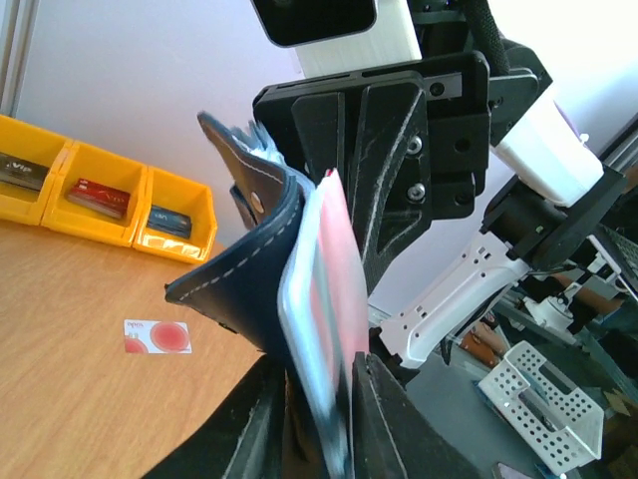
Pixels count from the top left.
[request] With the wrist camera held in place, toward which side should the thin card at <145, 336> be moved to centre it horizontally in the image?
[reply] Right.
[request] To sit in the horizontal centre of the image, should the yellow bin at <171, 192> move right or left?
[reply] Right.
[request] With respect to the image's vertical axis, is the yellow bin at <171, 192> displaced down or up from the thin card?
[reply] Up.
